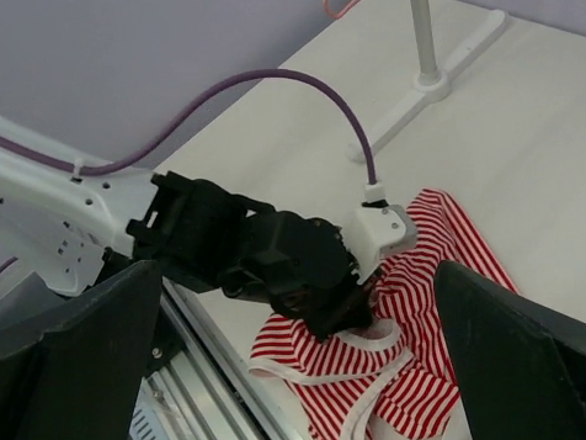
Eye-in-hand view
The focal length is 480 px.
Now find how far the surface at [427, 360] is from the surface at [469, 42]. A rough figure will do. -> 21 inches
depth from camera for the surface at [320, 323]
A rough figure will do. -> 19 inches
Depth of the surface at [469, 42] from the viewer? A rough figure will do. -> 31 inches
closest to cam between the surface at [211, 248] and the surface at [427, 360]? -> the surface at [211, 248]
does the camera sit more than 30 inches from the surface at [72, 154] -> no
